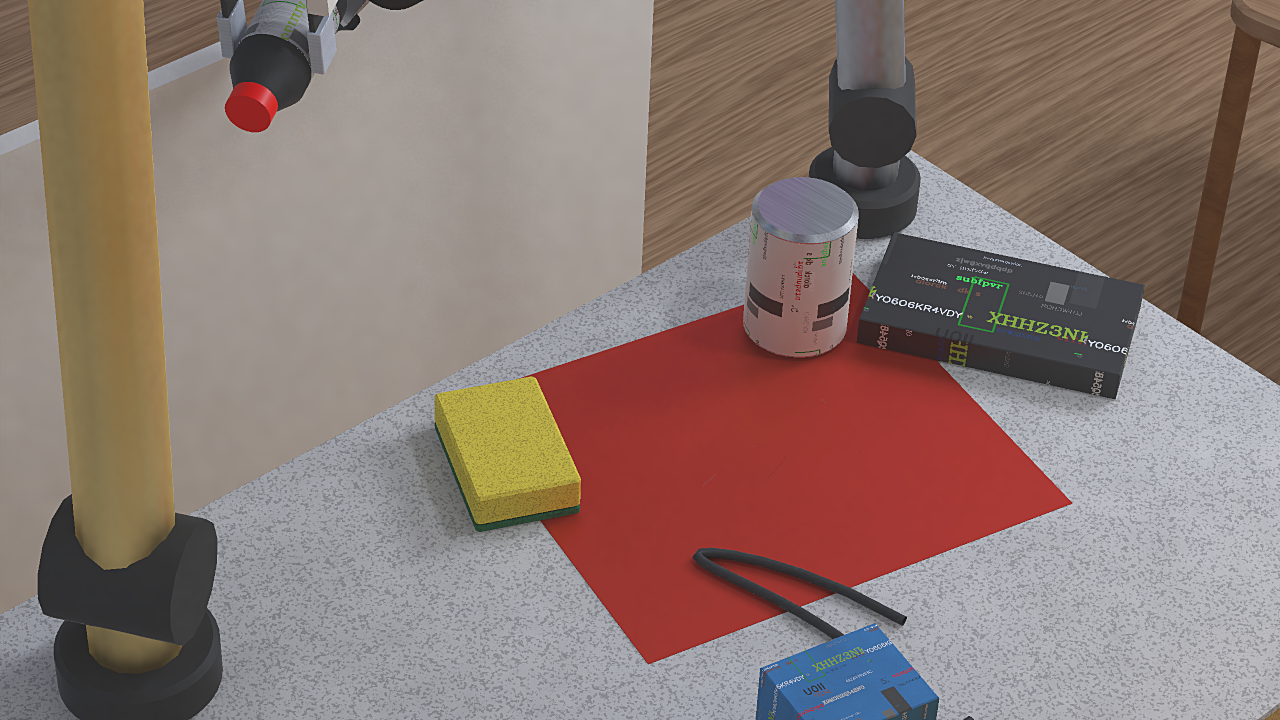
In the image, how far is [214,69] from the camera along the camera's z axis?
2.12m

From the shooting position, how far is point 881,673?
64.79 inches

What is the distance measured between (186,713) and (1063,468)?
61.7cm

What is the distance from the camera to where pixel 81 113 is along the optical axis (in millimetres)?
1491

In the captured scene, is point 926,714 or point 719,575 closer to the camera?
point 926,714

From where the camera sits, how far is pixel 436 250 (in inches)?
94.39

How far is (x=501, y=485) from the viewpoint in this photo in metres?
1.88

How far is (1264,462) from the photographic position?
196.8 cm

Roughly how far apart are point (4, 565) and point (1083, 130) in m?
1.69

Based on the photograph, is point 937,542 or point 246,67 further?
point 937,542

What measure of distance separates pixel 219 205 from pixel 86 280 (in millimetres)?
642

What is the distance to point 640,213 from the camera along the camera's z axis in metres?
2.57

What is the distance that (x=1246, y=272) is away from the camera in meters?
3.29

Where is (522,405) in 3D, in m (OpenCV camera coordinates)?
(-0.079, 0.031, 1.938)

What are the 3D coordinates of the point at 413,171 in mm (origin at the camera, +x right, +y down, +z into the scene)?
(-183, -152, 2326)

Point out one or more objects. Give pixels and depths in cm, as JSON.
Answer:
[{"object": "bottle", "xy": [272, 63], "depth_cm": 177.8}, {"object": "box", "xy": [1002, 315], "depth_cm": 204.1}]

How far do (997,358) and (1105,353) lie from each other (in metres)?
0.07

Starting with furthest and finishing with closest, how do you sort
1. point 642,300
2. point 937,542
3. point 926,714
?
point 642,300
point 937,542
point 926,714
